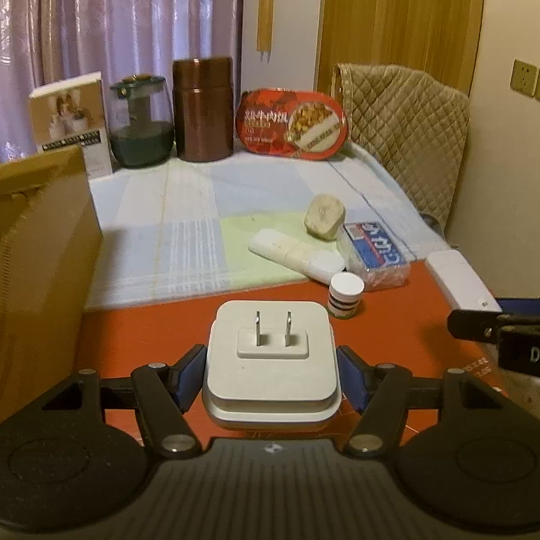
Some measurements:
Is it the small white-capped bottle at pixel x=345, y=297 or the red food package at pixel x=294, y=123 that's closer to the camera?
The small white-capped bottle
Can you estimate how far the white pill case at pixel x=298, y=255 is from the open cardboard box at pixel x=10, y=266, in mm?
262 mm
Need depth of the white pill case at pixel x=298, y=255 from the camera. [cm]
33.1 cm
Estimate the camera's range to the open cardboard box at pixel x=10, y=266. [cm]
14.5 cm
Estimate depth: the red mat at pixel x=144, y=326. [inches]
10.7 in
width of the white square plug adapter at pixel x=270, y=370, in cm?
5.1 cm
